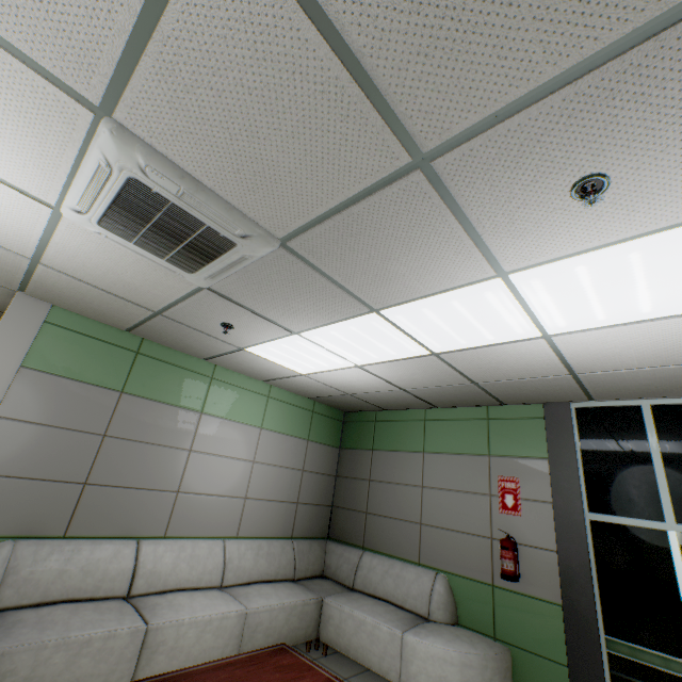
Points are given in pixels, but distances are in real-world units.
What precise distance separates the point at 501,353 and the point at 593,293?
1108mm

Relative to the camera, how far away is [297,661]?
9.59 ft

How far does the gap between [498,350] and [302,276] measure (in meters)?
1.94

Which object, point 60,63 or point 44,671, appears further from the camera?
point 44,671

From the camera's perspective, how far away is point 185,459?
172 inches

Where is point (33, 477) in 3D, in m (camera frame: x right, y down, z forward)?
(-2.98, 1.33, 3.31)

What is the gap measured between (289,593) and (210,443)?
2.14m

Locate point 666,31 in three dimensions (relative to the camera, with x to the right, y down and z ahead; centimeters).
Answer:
(96, -91, 100)

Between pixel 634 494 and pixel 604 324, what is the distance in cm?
236

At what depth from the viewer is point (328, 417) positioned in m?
6.38

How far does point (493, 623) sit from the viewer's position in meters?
3.94

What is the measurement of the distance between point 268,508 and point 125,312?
3423 mm

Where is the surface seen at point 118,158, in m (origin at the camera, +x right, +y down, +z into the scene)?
(-1.07, -0.88, 1.64)

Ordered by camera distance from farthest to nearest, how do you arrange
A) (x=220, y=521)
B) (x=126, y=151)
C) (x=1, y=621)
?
(x=220, y=521)
(x=1, y=621)
(x=126, y=151)

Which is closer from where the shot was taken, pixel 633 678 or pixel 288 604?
pixel 633 678

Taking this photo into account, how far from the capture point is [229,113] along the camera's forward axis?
4.64 feet

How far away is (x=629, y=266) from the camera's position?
1920 mm

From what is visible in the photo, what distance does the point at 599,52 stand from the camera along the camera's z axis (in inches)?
42.4

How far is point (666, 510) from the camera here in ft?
11.1

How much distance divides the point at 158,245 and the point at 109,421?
2612mm

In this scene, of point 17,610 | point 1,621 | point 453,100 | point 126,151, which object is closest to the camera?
point 453,100

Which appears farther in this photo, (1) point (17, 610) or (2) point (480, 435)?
(2) point (480, 435)

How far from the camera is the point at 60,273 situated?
9.67 ft
